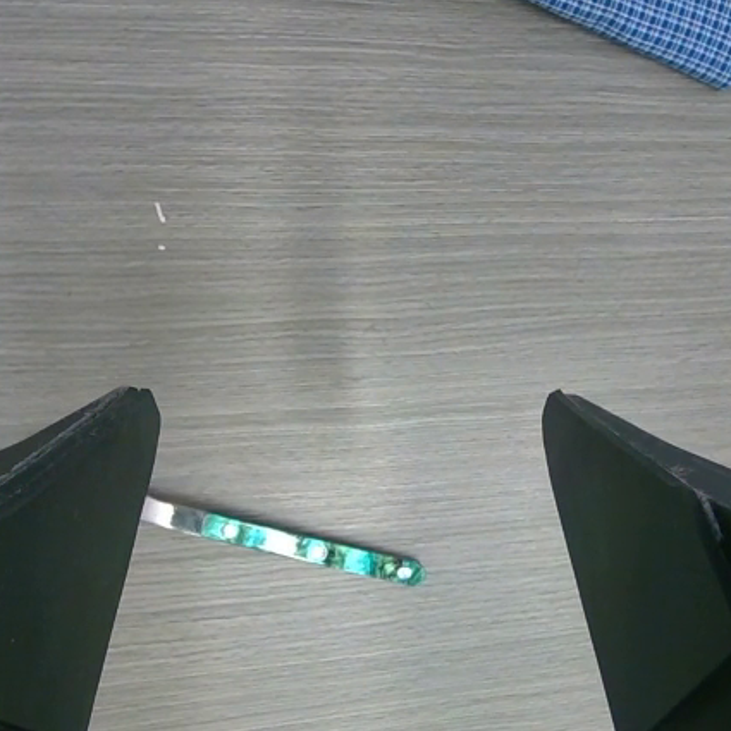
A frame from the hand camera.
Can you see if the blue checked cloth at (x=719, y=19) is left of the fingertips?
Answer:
no
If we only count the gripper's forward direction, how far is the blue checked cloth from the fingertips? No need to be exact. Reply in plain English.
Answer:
28 cm.
